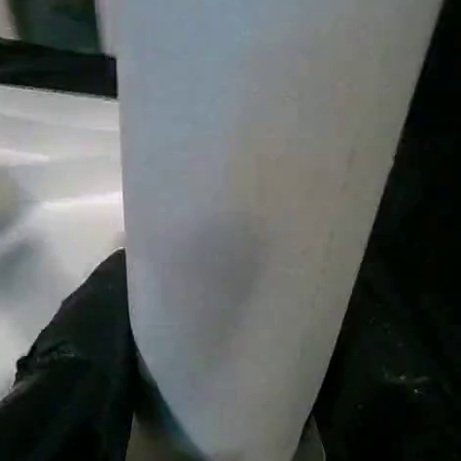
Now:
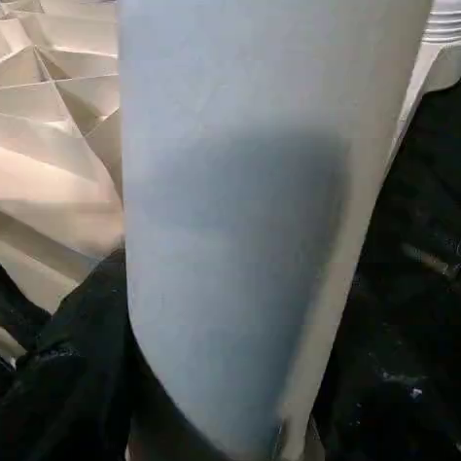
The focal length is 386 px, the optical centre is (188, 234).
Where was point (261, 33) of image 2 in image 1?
out of view
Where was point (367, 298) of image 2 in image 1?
on the gripper
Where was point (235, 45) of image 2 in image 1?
out of view
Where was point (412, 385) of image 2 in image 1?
on the gripper
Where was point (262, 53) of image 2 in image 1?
out of view
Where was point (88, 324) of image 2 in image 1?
on the gripper
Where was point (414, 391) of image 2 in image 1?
on the gripper
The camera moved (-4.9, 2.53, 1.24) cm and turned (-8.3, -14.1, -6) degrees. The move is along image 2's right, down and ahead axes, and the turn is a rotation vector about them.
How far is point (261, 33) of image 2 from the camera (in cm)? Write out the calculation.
In image 1: out of view, so can't triangulate
Depth ≈ 4.0 cm
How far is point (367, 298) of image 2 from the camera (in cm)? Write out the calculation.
In image 1: it moves with the camera, so can't triangulate
Depth ≈ 7.2 cm
